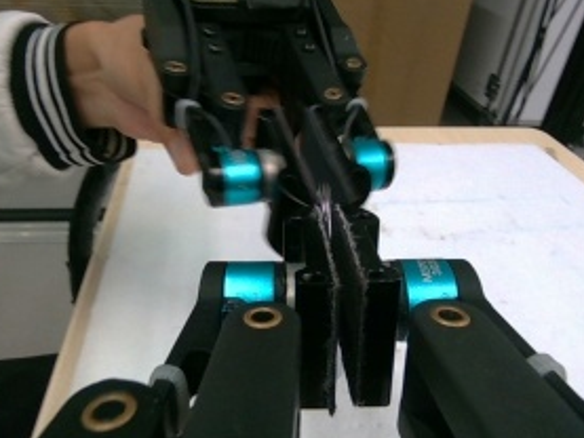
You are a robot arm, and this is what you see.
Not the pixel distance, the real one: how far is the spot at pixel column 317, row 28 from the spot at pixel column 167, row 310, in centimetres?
Approx. 23.4 cm
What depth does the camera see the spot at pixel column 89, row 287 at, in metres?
Approx. 0.346 m
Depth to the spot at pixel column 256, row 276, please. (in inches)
Approx. 3.6 in
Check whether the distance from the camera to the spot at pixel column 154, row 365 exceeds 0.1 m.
Yes
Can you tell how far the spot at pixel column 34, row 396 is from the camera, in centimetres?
Approx. 47.7 cm
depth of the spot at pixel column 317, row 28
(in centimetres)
Approx. 16.7 cm
